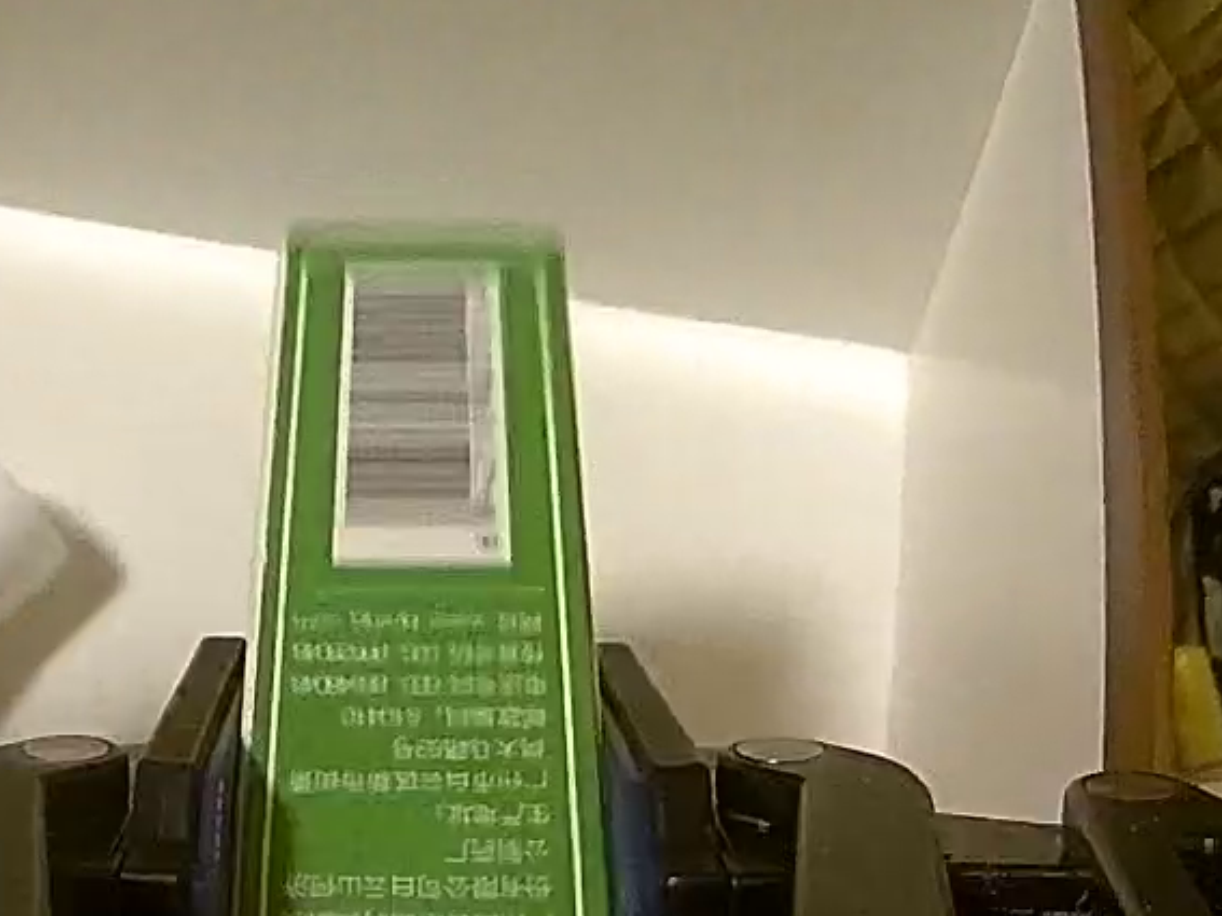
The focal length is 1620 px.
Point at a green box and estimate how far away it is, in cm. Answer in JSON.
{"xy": [423, 841], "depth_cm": 11.1}
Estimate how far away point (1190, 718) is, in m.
0.519
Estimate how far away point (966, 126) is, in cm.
24.0
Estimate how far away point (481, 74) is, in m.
0.254
